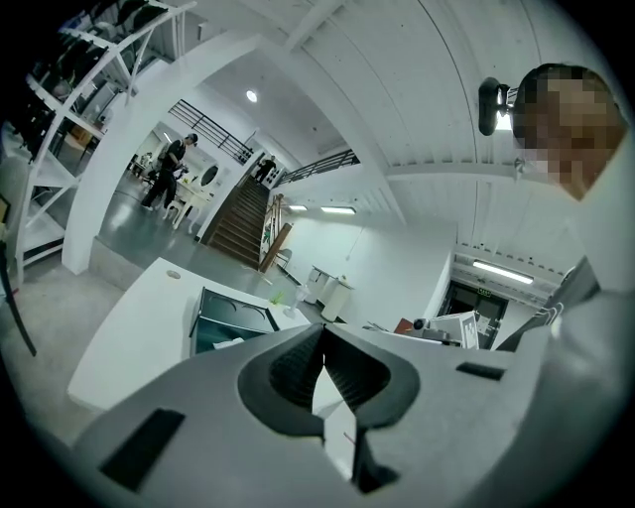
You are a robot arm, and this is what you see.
Q: Is the distance from the camera to the spot at pixel column 342, row 207 greater than the distance to the spot at pixel column 256, row 224?
A: no
Q: Is the spot at pixel column 247, row 248 or the spot at pixel column 305, row 204 the nearer one?
A: the spot at pixel column 247, row 248
Q: Give the depth of the spot at pixel column 275, row 129 relative to the camera. (in m)
A: 5.34m
